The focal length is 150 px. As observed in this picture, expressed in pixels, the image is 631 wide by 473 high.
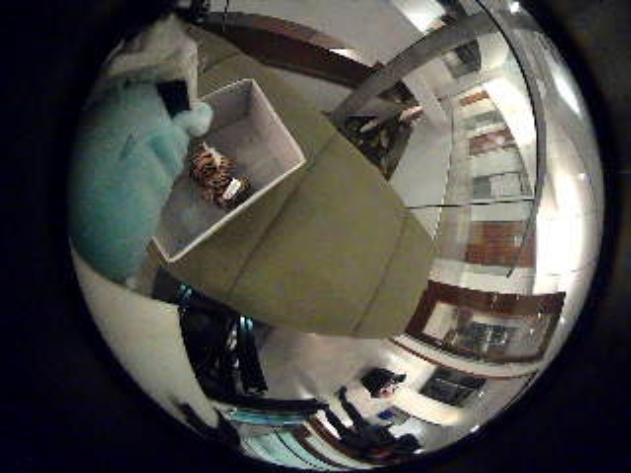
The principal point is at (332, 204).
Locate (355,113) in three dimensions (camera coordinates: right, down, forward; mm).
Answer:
(669, -2781, 4256)

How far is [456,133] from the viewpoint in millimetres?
3169

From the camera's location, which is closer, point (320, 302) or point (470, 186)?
point (320, 302)

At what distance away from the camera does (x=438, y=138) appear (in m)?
3.460

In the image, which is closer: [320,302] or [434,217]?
[320,302]

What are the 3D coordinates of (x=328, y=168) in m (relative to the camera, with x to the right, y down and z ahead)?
(-0.023, -0.121, 0.535)

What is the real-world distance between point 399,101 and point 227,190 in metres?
5.892

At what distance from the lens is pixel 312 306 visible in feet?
1.502

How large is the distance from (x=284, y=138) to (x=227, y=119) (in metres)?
0.202

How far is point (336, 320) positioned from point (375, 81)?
4.886 meters

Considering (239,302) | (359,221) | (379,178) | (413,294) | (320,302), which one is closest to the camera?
(239,302)

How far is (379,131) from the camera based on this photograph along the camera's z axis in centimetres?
478.2

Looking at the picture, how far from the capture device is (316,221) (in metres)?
0.496

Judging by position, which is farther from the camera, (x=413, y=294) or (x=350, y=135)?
(x=350, y=135)

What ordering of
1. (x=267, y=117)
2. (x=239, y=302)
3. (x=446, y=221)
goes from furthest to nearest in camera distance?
(x=446, y=221)
(x=239, y=302)
(x=267, y=117)

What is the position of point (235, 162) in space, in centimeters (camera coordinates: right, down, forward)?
(-27.3, -10.8, 35.8)

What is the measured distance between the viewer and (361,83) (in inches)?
149.53

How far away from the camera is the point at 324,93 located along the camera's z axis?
3.519 metres

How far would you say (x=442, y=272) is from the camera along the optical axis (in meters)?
1.682

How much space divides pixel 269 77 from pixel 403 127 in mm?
6085

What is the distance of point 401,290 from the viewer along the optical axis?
727mm

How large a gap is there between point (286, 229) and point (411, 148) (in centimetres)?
468.4

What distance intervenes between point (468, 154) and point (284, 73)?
486.3 cm
